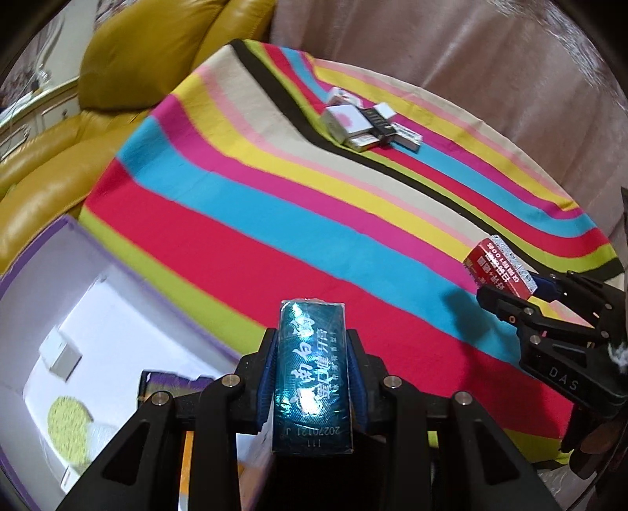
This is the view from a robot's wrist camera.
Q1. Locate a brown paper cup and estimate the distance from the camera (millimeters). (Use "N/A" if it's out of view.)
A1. N/A

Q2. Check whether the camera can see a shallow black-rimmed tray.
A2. nope

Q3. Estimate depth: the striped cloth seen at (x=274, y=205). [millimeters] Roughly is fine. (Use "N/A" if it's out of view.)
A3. 228

